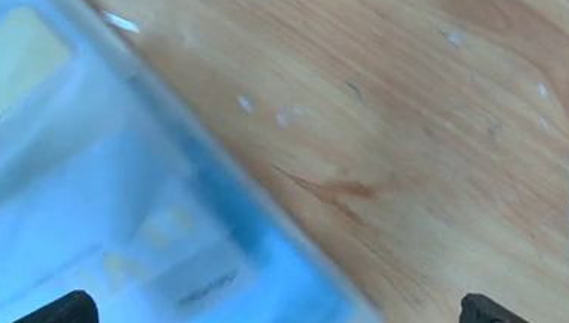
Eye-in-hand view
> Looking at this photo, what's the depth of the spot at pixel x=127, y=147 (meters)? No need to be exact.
The spot at pixel x=127, y=147 sits about 0.17 m away.
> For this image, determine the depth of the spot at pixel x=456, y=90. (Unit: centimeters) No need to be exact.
Depth: 18 cm.
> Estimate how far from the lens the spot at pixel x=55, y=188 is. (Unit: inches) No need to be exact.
The spot at pixel x=55, y=188 sits about 7 in away.
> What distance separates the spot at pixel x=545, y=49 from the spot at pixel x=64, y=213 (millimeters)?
137 mm
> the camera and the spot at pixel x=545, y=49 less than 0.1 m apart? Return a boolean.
false
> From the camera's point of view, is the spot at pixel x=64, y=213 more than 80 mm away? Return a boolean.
true
